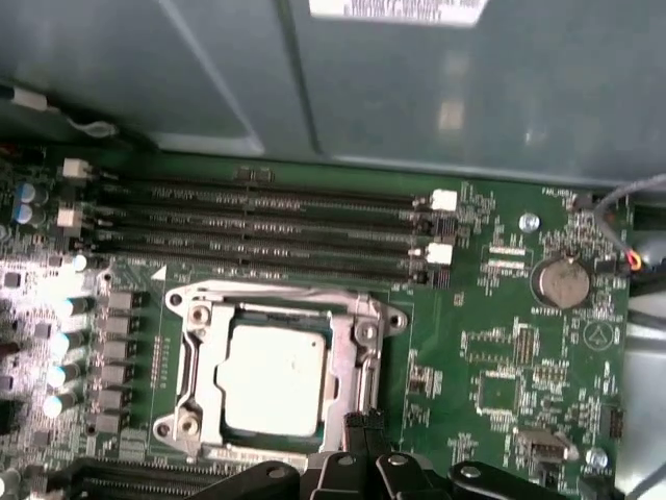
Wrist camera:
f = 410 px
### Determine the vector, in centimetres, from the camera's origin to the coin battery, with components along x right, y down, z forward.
(9.2, 1.0, 16.6)

